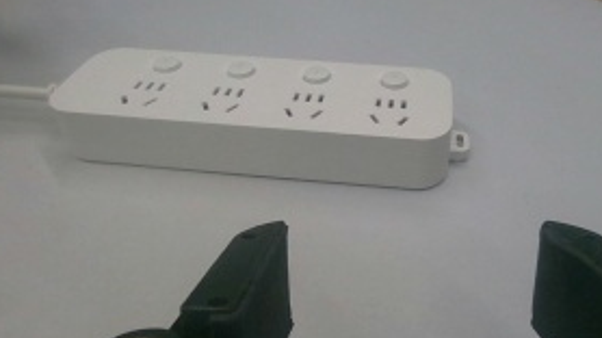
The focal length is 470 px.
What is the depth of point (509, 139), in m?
0.271
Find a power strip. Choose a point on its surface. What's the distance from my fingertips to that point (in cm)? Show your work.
Where the fingertips would meet: pixel (398, 252), depth ≈ 11.2 cm
Power strip: pixel (256, 118), depth ≈ 22.6 cm
Ahead = object depth - fingertip depth = 22.6 - 11.2 = 11.4 cm
Right of the fingertips ≈ -5.9 cm
Down from the fingertips ≈ -5.8 cm
Total distance = √(ahead² + right² + down²) = √(11.4² + (-5.9)² + (-5.8)²) = 14.1 cm
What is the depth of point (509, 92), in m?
0.308
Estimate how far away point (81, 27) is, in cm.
35.9
